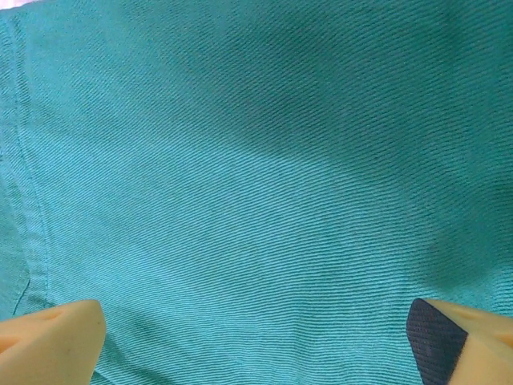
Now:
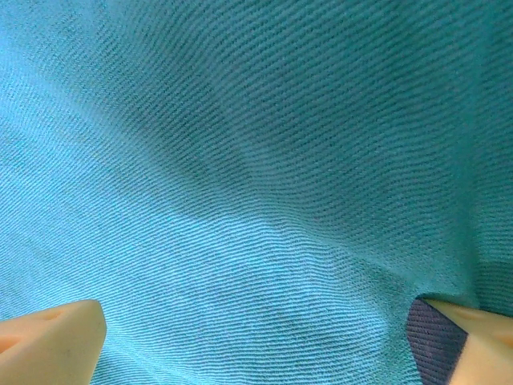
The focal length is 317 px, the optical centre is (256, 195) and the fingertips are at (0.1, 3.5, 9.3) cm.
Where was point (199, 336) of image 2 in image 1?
[258, 284]
